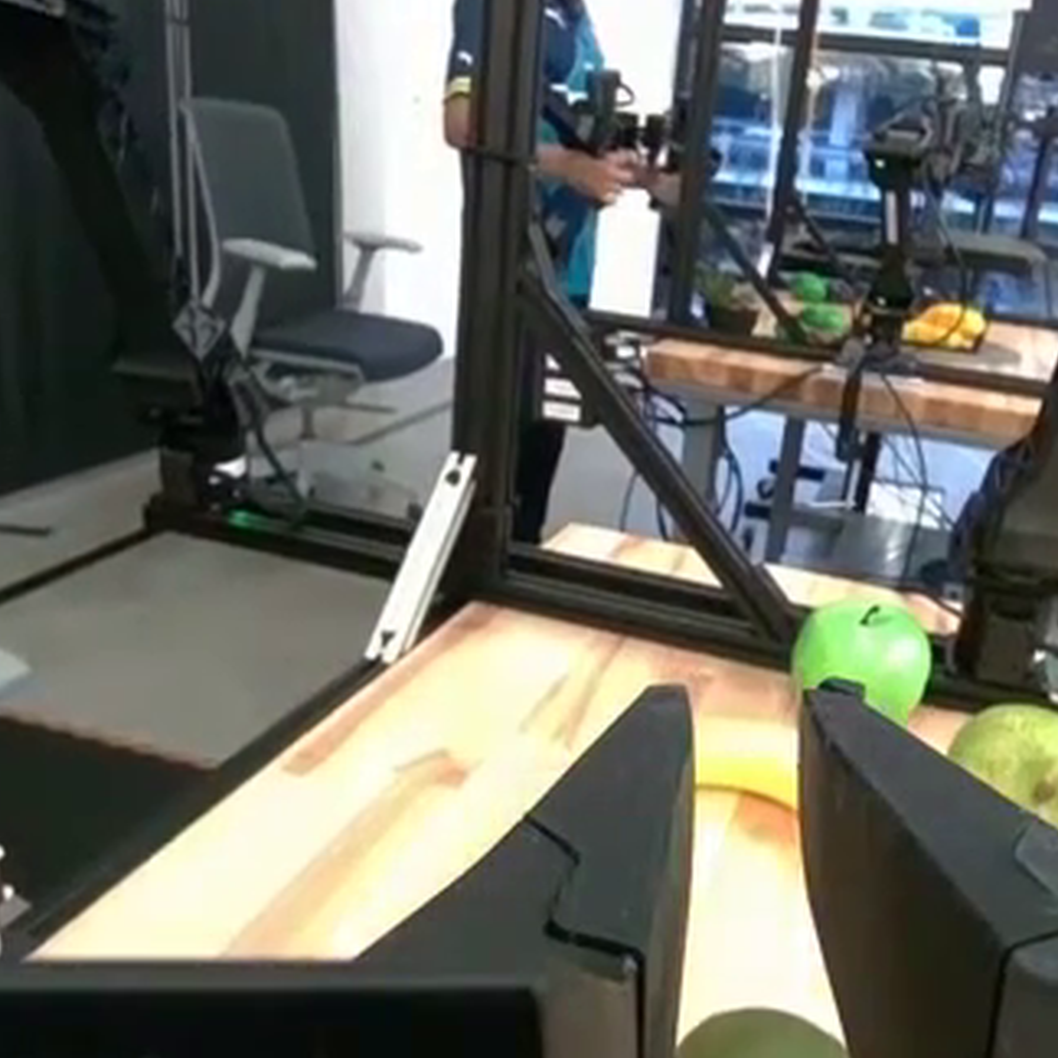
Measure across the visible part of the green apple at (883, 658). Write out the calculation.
Physical size ≈ 8.0 cm
Edges: (800, 628), (929, 675)
Size in the image = √((929 - 800)² + (675 - 628)²) = 137 px
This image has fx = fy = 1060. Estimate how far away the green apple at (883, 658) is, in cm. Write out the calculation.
Distance = focal length · physical size / size in the image = 1060 · 8.0 / 137 = 61.9 cm
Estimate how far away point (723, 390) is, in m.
1.798
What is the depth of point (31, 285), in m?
2.968
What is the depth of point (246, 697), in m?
2.264
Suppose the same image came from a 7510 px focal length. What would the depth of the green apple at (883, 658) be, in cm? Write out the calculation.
Distance = focal length · physical size / size in the image = 7510 · 8.0 / 137 = 438.5 cm
